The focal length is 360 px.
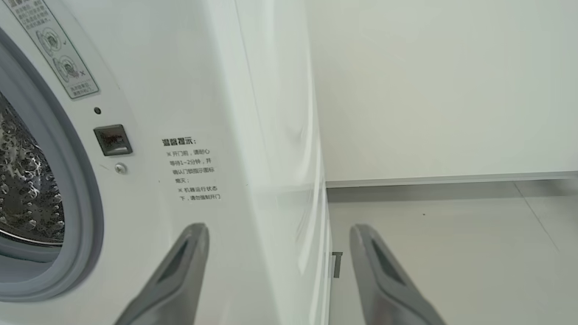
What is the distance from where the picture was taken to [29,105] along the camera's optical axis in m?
0.23

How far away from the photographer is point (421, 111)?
0.80 metres

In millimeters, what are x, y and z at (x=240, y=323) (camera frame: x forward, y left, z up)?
(279, 41, -131)

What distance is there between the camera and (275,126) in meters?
0.30

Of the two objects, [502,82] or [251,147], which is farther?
[502,82]

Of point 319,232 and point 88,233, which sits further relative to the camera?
point 319,232

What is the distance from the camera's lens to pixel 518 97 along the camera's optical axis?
77.1 cm

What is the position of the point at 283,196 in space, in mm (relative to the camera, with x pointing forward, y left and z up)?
(313, 7, -28)

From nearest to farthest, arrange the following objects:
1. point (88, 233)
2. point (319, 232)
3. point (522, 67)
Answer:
point (88, 233), point (319, 232), point (522, 67)

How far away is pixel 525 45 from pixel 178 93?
74.2 cm

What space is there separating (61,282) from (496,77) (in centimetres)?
80.7

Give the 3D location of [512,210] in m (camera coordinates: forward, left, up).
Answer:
(0.840, -0.501, -0.108)

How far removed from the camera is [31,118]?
0.23 meters

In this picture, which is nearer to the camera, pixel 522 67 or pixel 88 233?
pixel 88 233

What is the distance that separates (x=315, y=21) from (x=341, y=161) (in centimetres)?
29.7

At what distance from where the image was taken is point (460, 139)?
0.82 m

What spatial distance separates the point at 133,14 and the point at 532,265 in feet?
2.54

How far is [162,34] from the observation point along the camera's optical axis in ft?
0.64

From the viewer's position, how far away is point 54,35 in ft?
0.71

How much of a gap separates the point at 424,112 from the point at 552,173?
32.3 centimetres

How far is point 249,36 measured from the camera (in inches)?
9.76

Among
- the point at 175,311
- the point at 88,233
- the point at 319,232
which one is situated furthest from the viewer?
the point at 319,232

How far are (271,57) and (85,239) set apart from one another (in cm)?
21.2
